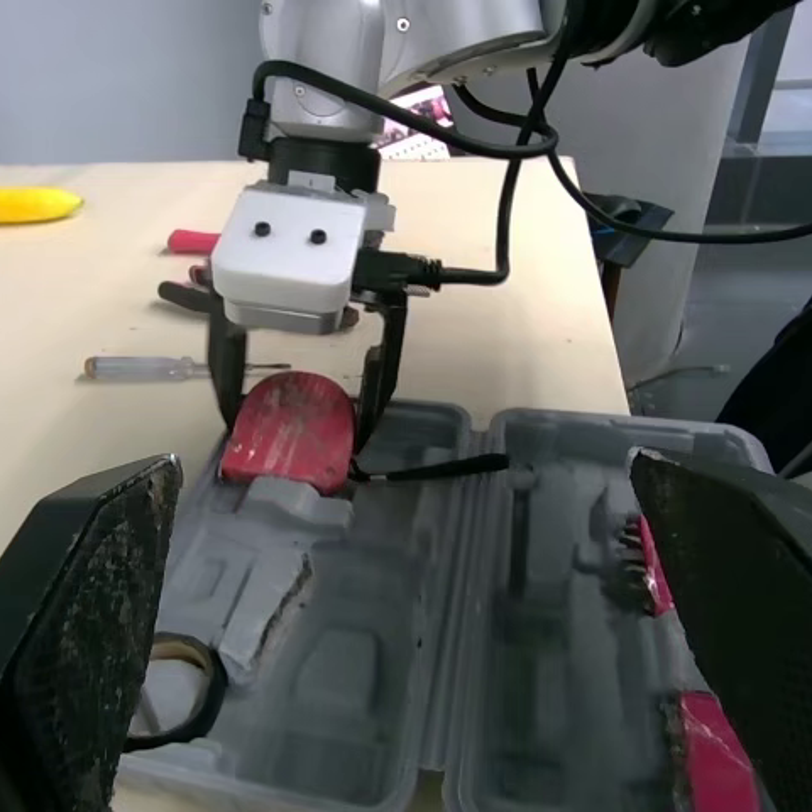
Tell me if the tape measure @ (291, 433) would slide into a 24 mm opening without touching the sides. No
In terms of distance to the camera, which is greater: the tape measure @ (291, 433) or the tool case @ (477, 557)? The tape measure
